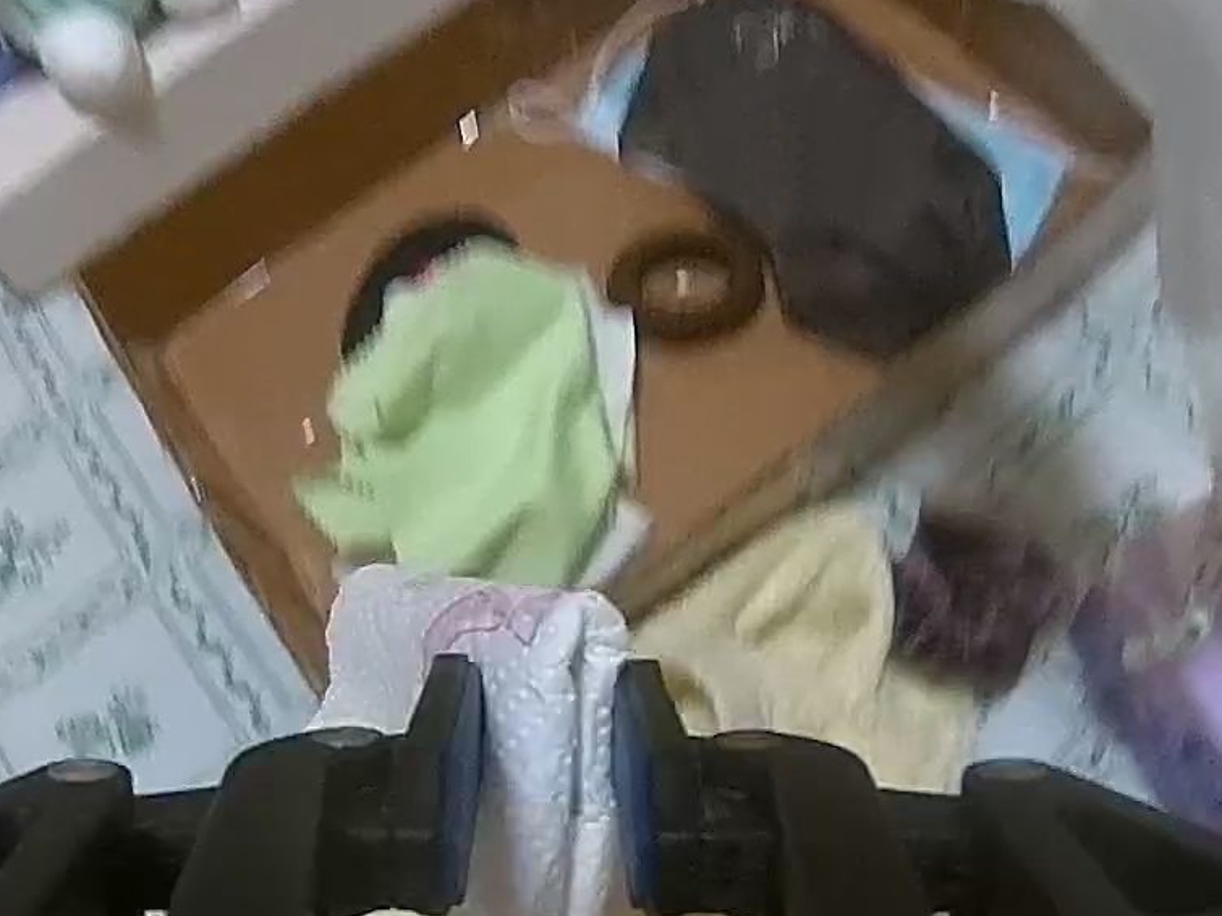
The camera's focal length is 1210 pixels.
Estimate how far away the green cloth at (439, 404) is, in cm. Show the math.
Actual span ≈ 9.3 cm
Edges: (340, 372), (621, 465)
Span in the image = sqrt((621 - 340)^2 + (465 - 372)^2) = 296 px
Distance = focal length * actual span / span in the image = 1210 * 9.3 / 296 = 38.0 cm
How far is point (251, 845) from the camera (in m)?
0.083
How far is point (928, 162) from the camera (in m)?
0.382
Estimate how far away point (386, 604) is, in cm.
16.1
